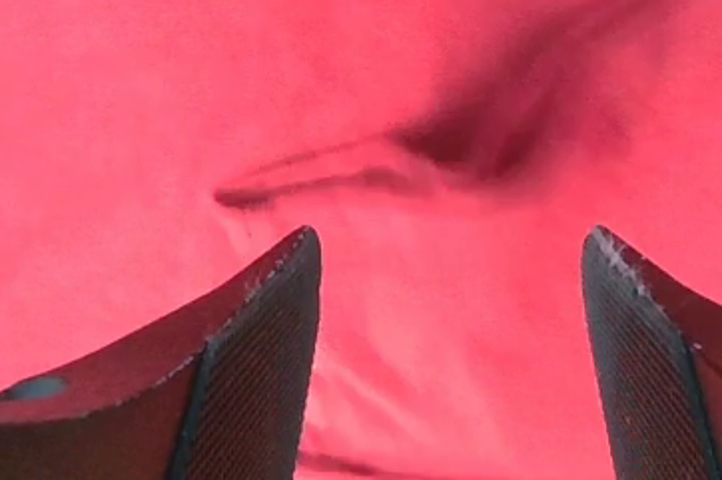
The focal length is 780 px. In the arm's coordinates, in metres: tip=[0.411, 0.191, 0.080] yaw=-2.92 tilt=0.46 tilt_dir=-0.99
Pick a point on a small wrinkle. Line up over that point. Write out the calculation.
Small wrinkle: pixel (489, 134)
Spot straight below the gripper: (491, 129)
Error right in the image ~ 0.000 m
Error up in the image ~ -0.002 m
Image right, in the arm's axes = (cos(yaw), sin(yaw)) = (cos(-2.92), sin(-2.92)) = (-0.976, -0.220)
Image up, in the arm's axes = (-sin(yaw), cos(yaw)) = (0.220, -0.976)
Move = error right * image right + error up * image up = 0.000 * (-0.976, -0.220) + (-0.002) * (0.220, -0.976) = (0.000, 0.002) m
New position = tip + move = (0.411, 0.191) + (0.000, 0.002) = (0.411, 0.193) m
Length of the move = sqrt(0.000**2 + 0.002**2) = 0.002 m
Lined up before moving (within 0.02 m)? 0.002 < 0.02, so yes
